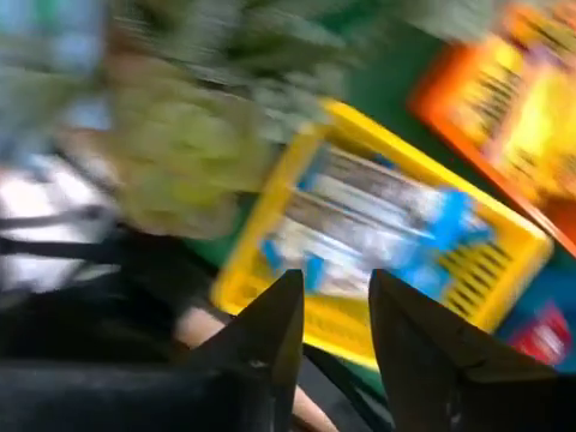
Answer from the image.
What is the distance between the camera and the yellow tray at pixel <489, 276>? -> 230 millimeters.
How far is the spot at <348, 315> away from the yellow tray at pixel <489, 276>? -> 87 millimeters.
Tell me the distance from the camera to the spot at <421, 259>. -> 228 millimeters.
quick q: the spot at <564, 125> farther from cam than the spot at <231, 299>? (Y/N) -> Y.
